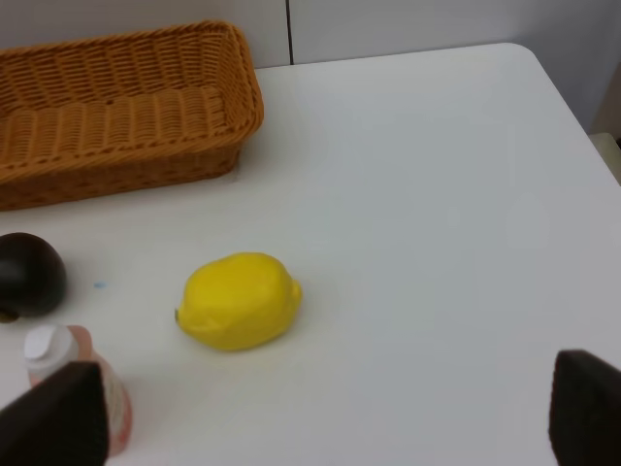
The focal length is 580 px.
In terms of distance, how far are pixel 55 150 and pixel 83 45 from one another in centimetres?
11.2

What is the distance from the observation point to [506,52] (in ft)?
2.192

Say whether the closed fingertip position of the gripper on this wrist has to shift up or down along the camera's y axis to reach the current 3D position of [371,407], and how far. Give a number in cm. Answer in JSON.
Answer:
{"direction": "down", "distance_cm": 8.4}

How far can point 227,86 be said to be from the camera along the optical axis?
1.988ft

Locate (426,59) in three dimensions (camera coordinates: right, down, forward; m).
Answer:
(0.131, -0.201, 0.666)

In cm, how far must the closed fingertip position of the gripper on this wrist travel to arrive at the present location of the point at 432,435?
29.1

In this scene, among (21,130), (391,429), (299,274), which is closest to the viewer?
(391,429)

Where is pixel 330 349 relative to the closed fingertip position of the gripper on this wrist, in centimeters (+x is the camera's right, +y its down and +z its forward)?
(1.0, 5.1, 30.7)

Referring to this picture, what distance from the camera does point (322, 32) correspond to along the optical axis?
0.649 metres

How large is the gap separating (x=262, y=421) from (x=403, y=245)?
0.187 meters

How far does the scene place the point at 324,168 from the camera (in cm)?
55.4

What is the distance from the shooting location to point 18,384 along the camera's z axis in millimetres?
416

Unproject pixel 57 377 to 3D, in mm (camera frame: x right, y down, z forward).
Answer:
(-46, 25, 107)

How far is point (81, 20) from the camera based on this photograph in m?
0.607

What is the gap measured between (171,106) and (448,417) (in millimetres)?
418

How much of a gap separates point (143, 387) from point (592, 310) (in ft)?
1.093

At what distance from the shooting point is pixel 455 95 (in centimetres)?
62.1

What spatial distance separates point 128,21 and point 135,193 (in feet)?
0.659

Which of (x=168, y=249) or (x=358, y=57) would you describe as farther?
(x=358, y=57)

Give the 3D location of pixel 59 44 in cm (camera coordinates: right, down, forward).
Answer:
(-25.0, -19.3, 58.9)

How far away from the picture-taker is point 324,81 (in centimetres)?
64.6

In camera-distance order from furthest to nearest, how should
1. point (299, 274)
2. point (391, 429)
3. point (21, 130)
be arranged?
1. point (21, 130)
2. point (299, 274)
3. point (391, 429)

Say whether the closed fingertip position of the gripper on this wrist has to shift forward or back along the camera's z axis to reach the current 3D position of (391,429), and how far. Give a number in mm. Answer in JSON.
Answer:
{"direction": "forward", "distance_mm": 267}

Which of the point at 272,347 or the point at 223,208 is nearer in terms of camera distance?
the point at 272,347

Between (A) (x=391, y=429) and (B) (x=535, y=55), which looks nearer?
(A) (x=391, y=429)

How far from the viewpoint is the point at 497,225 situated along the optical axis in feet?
1.638

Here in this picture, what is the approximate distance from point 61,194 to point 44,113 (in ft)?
0.468
